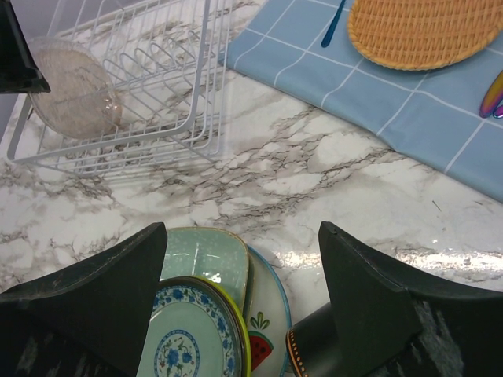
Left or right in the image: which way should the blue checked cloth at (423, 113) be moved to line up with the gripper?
left
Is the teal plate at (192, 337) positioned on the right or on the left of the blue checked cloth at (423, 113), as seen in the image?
left
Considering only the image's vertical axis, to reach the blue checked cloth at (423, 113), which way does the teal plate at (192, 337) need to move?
up
